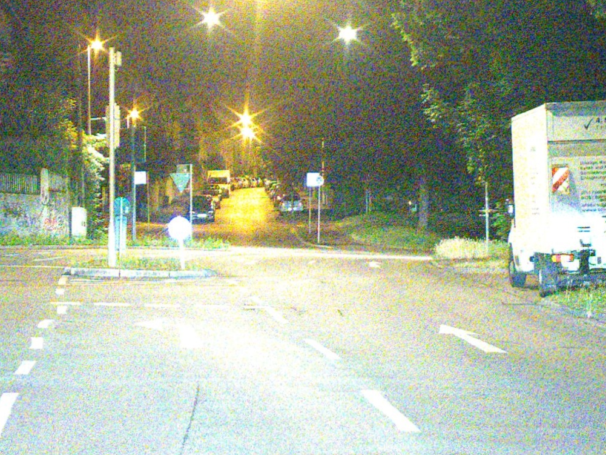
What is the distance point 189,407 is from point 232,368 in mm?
3352

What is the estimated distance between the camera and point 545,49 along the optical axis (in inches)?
1883

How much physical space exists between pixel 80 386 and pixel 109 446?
3932 millimetres

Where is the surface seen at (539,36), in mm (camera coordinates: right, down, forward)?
(4849, -3892, 42518)

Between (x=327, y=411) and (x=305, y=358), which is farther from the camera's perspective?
(x=305, y=358)

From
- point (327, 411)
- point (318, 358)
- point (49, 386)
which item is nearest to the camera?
point (327, 411)

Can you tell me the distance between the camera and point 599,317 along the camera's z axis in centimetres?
2765

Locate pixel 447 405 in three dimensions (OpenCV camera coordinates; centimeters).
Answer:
(111, 135, 1589)

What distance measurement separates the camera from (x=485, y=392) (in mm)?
17006

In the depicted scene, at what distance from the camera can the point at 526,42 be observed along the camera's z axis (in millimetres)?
42969

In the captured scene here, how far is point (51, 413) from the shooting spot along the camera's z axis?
581 inches

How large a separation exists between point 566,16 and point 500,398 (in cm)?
2709

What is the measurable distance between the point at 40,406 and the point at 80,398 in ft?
2.29

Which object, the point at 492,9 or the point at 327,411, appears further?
the point at 492,9

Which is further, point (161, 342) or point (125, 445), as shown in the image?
point (161, 342)

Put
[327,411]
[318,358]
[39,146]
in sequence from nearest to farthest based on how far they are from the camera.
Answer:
1. [327,411]
2. [318,358]
3. [39,146]

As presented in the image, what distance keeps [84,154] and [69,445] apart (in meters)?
64.0

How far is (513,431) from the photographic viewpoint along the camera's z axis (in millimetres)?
14127

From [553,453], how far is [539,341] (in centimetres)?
1069

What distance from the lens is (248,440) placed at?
1326cm

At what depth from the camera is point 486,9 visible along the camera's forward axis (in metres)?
43.6

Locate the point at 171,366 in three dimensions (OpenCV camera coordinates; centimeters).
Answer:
(-119, 125, 1877)

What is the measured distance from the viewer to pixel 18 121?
76.5 metres
